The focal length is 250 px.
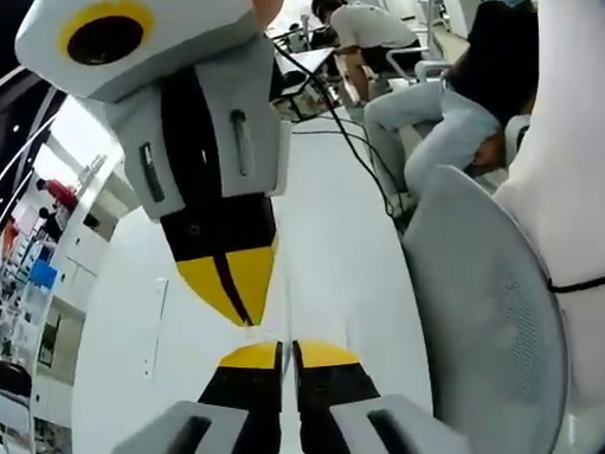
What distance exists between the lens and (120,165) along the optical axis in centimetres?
238.2

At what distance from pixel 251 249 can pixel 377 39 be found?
6.034 feet

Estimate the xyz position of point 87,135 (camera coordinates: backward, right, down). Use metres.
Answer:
(-3.350, -4.238, -1.822)

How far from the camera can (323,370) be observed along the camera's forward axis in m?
0.078

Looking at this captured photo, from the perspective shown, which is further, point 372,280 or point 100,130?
point 100,130

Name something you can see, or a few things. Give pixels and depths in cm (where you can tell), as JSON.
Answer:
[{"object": "white table", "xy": [348, 247], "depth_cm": 43.8}, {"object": "mesh chair", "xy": [484, 318]}]

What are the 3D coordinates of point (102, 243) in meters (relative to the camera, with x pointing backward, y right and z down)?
(-1.927, -1.996, 0.176)

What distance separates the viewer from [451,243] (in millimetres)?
278

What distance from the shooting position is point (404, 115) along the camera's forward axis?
0.764 m

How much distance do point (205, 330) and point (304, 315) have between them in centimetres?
22.3

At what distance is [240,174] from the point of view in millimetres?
98

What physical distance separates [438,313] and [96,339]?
1.018 meters

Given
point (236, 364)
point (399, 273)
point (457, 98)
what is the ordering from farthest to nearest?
point (457, 98), point (399, 273), point (236, 364)

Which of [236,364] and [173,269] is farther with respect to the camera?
[173,269]

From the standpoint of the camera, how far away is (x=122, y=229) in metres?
0.966

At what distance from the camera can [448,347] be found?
269 millimetres

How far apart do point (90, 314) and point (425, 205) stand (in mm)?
1180

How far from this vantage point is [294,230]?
513 millimetres
